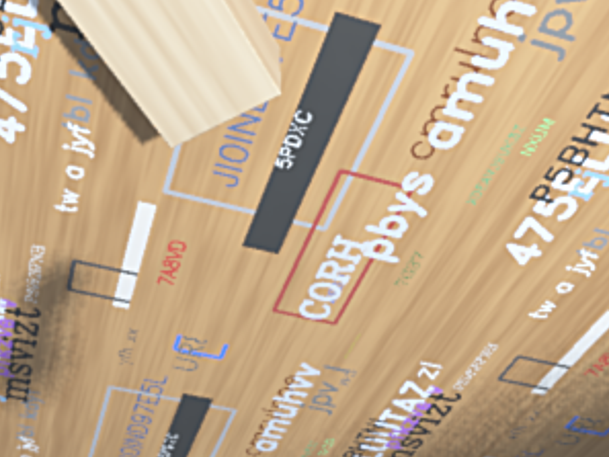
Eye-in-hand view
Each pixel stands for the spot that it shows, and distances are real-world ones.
[INFO] distance between the point at (236, 324) and the point at (566, 39): 21.2 centimetres
[INFO] depth at the point at (236, 324): 41.8 centimetres
[INFO] lens-to-point at (382, 398) distance: 46.7 centimetres
